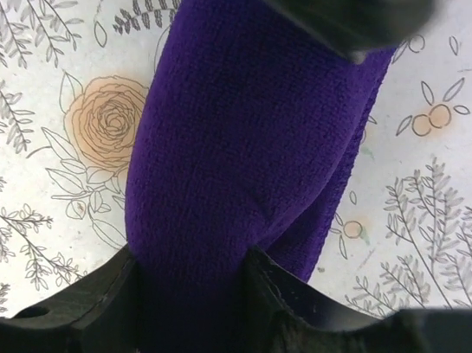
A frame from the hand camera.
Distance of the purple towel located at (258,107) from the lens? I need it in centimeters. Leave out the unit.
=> 9.7
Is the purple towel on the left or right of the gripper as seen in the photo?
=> right
